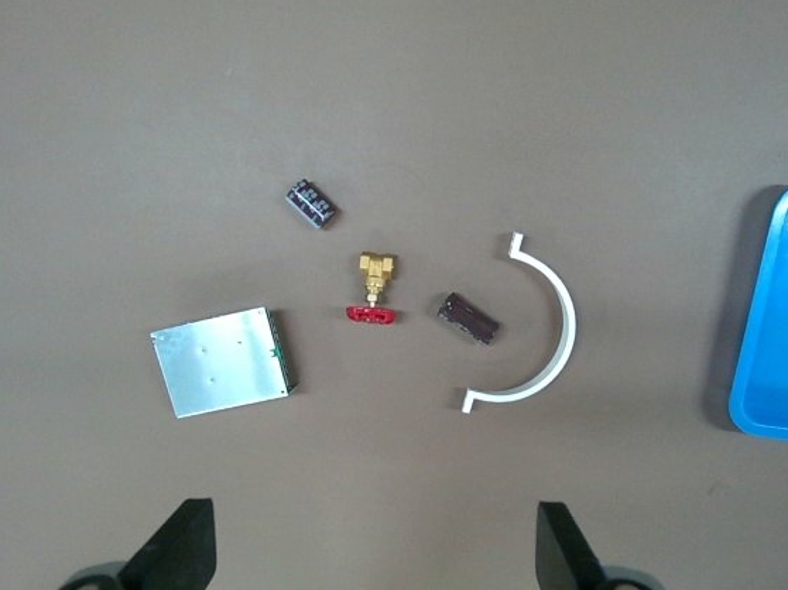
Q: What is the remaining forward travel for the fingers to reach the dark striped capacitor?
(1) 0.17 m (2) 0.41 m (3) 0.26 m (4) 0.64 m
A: (2) 0.41 m
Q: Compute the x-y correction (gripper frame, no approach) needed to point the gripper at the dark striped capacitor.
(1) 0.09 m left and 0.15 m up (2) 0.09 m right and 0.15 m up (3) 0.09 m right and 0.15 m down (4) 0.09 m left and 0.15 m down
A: (1) 0.09 m left and 0.15 m up
